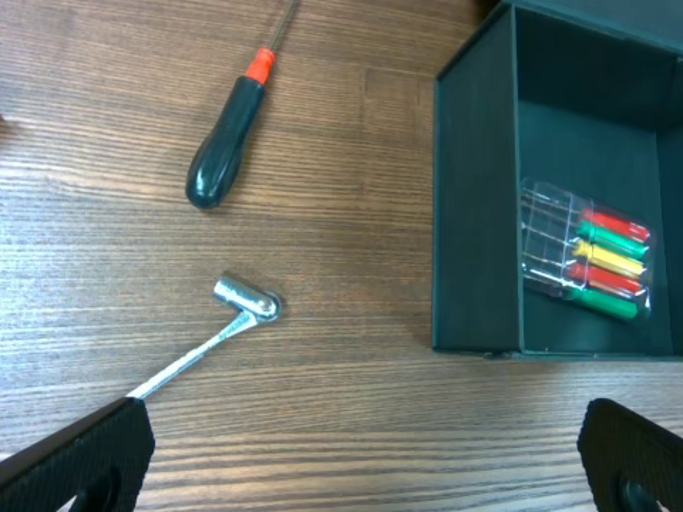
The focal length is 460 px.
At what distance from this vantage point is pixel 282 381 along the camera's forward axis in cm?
24.7

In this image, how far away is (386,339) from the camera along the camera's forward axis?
0.266 m

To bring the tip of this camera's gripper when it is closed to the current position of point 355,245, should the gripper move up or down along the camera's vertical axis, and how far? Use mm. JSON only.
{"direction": "up", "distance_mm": 40}

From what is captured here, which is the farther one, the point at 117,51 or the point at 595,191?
the point at 595,191

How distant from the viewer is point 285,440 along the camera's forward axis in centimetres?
24.2

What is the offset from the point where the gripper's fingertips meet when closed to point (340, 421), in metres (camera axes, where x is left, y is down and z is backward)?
(0.005, 0.056, -0.156)

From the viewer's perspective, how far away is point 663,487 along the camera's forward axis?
2.65 inches

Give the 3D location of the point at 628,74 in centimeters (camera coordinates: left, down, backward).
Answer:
(-18.4, -11.6, -28.3)

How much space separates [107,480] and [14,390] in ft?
0.556

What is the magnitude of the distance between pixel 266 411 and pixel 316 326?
0.168 feet

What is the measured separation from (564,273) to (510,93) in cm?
12.8

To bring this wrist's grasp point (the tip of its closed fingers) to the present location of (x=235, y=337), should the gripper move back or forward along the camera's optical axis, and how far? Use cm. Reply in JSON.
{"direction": "forward", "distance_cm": 14.9}

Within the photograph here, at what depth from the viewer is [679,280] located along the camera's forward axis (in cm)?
32.2

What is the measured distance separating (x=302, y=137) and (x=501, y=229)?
12.6 cm

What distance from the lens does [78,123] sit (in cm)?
24.1

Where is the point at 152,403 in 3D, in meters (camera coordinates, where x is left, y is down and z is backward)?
(0.091, 0.072, -0.229)

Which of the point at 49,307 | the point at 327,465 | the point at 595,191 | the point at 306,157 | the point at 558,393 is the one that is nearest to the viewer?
the point at 49,307

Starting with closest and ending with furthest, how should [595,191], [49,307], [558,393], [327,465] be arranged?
[49,307]
[327,465]
[558,393]
[595,191]

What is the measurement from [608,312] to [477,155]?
15.2cm

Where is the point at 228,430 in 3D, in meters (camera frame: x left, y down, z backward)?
(0.057, 0.088, -0.236)

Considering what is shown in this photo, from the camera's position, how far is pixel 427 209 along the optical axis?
0.941 feet

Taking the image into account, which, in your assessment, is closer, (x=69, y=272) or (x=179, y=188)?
(x=69, y=272)

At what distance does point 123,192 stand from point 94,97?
0.053 m

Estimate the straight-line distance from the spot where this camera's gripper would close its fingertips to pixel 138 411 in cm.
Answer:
4.5

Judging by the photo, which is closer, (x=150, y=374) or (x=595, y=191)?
(x=150, y=374)

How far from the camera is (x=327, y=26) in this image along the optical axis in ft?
0.949

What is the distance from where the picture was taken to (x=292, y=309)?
255mm
